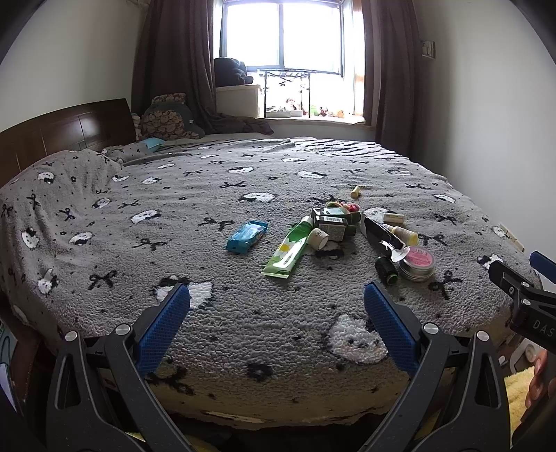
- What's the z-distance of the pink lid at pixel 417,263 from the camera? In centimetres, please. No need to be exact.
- Roughly 29 cm.
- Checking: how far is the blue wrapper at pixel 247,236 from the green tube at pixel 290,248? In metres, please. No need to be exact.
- About 0.08 m, straight-line.
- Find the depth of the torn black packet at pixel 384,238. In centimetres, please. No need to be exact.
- Somewhere near 36 cm.
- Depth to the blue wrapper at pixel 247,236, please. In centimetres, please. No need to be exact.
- Estimated at 38 cm.
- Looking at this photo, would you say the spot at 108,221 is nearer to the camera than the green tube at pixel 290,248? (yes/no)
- no
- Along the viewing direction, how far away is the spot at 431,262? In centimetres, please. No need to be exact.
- Depth: 28 cm.
